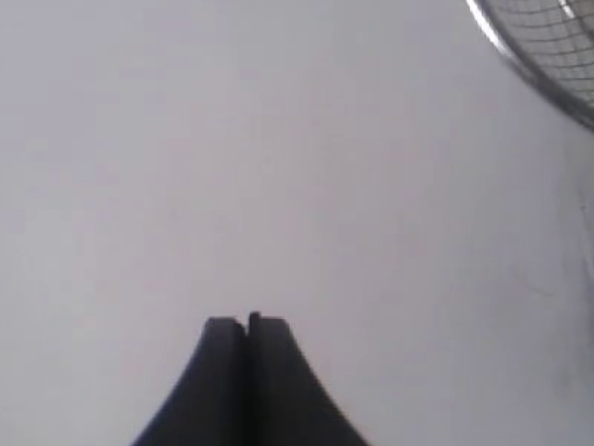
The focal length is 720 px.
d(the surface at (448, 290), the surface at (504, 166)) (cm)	5.4
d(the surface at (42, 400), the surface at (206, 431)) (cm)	23.4
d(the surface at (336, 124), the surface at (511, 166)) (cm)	7.0
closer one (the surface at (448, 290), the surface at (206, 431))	surface at (206, 431)
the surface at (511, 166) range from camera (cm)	29.5
